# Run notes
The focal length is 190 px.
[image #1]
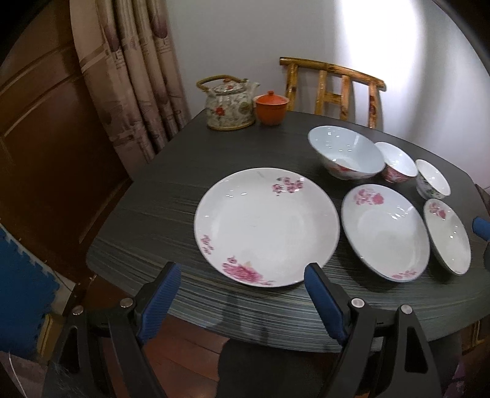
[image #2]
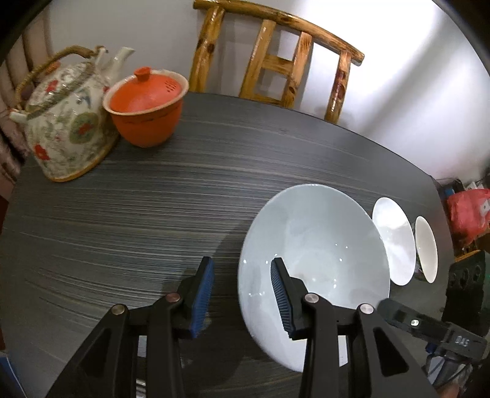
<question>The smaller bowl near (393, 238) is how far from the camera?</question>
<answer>20.3 cm.</answer>
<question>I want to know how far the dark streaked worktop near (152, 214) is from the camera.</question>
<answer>16.5 cm.</answer>
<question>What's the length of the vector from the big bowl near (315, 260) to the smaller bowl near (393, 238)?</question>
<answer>15.1 cm.</answer>
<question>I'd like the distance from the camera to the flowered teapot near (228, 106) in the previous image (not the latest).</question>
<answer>39.8 cm.</answer>
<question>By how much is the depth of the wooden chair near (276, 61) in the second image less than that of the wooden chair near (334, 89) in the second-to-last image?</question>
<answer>23.1 cm.</answer>
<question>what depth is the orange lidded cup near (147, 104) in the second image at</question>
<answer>13.1 cm.</answer>
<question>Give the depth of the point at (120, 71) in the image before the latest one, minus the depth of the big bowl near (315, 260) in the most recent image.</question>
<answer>27.0 cm.</answer>
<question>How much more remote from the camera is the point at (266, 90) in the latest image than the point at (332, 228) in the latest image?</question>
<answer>27.7 cm.</answer>
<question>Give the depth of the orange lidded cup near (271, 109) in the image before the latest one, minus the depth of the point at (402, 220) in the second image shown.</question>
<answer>20.4 cm.</answer>
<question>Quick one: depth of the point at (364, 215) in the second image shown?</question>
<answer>15.4 cm.</answer>
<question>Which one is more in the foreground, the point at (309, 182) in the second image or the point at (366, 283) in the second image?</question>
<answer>The point at (366, 283) in the second image.</answer>
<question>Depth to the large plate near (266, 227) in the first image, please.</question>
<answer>24.9 cm.</answer>
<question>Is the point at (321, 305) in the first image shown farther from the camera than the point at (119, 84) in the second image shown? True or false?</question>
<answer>False.</answer>
